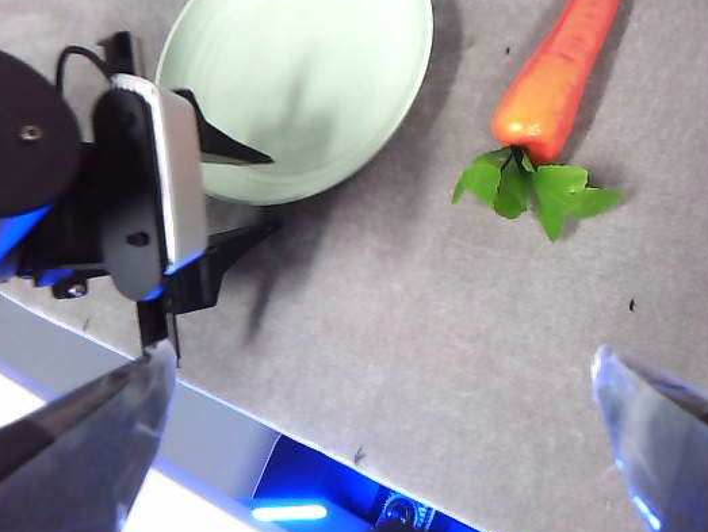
The z-distance from the camera to the green plate near x=312, y=46 is 0.414 m.
The camera's distance to the carrot near x=561, y=58 comes out to 0.311 m.
From the green plate near x=312, y=46 to the carrot near x=561, y=58 it is 0.176 m.
